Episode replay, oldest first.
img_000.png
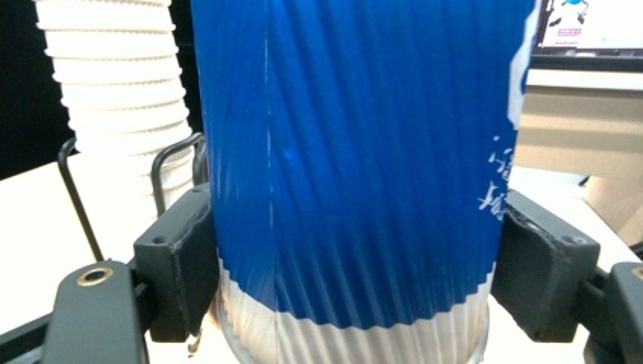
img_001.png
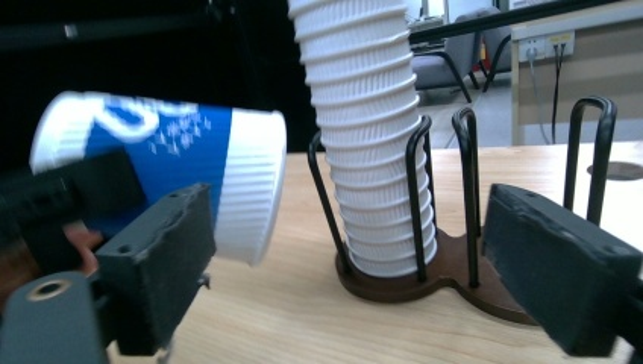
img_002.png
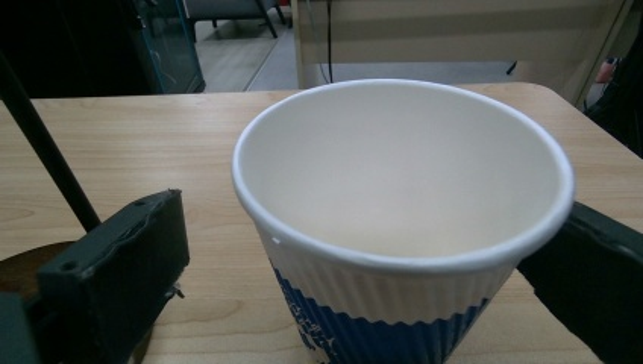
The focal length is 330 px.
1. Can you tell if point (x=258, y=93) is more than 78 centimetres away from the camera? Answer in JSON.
{"result": false}
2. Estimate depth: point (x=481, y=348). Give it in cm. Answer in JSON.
{"result_cm": 13.0}
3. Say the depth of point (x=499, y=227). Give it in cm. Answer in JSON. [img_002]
{"result_cm": 8.6}
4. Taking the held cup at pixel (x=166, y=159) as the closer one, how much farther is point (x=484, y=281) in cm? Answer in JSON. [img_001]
{"result_cm": 11.5}
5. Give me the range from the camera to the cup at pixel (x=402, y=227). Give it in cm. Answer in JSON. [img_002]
{"result_cm": 12.3}
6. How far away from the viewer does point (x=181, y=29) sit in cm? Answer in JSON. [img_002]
{"result_cm": 168.3}
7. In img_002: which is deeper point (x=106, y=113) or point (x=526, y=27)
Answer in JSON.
{"result": "point (x=526, y=27)"}
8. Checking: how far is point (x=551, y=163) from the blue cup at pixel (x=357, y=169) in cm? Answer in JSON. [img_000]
{"result_cm": 168.6}
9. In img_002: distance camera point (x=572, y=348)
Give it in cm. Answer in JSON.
{"result_cm": 12.8}
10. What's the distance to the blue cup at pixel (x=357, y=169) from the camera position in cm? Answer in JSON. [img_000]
{"result_cm": 5.1}
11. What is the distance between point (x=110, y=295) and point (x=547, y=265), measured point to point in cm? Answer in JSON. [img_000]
{"result_cm": 8.3}
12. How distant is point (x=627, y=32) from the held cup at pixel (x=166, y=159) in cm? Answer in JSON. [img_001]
{"result_cm": 156.7}
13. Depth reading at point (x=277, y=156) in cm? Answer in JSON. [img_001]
{"result_cm": 13.9}
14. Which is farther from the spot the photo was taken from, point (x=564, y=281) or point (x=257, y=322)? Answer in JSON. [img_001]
{"result": "point (x=257, y=322)"}
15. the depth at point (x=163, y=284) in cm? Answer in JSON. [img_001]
{"result_cm": 6.7}
